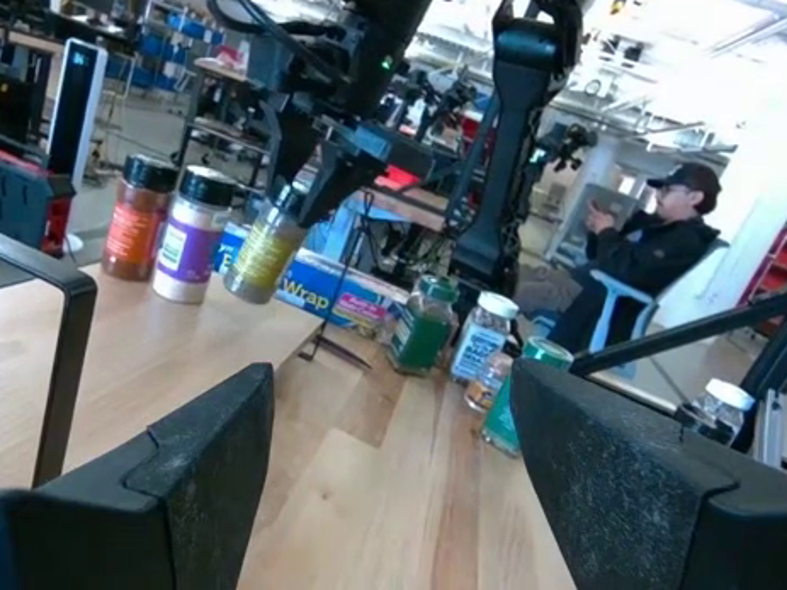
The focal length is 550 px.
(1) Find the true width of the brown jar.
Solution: 41 mm.
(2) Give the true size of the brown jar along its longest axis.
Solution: 107 mm.
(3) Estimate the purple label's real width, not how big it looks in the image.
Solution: 43 mm.
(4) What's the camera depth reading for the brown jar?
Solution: 449 mm.
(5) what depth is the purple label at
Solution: 454 mm.
